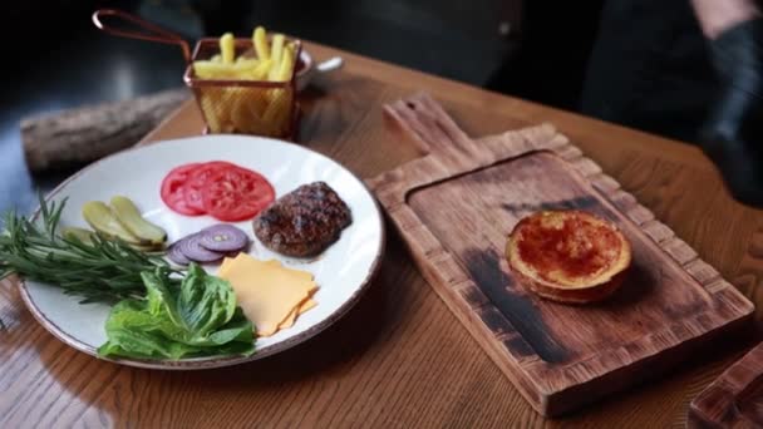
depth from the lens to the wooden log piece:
1461 mm.
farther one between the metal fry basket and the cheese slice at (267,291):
The metal fry basket.
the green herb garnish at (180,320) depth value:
878 mm.
